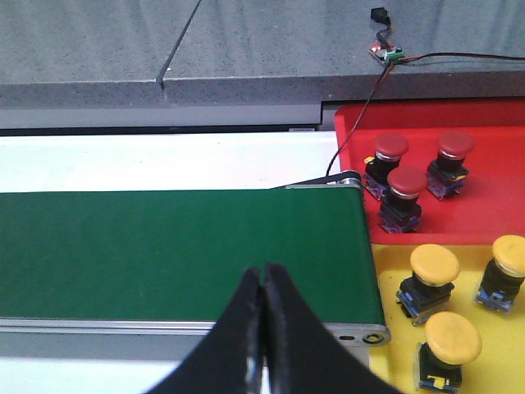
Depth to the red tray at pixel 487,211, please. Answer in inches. Approx. 18.0 inches
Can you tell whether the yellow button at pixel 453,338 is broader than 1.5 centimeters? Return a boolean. True
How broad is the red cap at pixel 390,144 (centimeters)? Approx. 3.6 centimeters
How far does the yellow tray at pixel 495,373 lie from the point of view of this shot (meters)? Approx. 0.334 meters
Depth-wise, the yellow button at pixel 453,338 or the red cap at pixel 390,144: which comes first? The yellow button
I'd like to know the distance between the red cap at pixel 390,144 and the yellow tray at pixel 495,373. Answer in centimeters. Approx. 23.4 centimeters
